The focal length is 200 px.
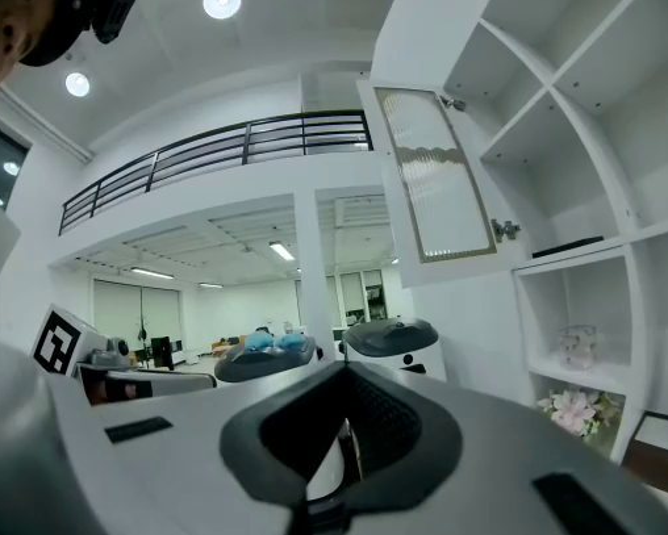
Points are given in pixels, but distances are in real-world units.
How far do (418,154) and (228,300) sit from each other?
626.4 cm

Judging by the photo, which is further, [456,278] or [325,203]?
[325,203]

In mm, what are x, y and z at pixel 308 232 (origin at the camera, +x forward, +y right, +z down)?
(1824, -239, -329)

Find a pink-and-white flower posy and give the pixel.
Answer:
[573,410]

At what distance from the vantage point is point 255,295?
18.370ft

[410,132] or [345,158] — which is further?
[345,158]

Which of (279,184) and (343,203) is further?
(343,203)

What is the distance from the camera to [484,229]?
15.64 inches

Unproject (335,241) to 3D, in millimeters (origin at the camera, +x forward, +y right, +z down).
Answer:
(3789, 35, -506)

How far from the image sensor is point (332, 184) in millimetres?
1898

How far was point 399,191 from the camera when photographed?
0.42 m

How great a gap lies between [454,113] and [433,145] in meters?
0.19

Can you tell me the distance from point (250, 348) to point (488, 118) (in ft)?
4.42

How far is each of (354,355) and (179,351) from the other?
7.19m

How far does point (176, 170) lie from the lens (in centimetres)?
223.0

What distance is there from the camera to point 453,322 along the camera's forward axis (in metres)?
1.06

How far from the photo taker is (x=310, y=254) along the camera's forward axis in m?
1.79

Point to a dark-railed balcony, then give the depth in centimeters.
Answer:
(217,151), 220.3 centimeters

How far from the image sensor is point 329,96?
3.09 meters
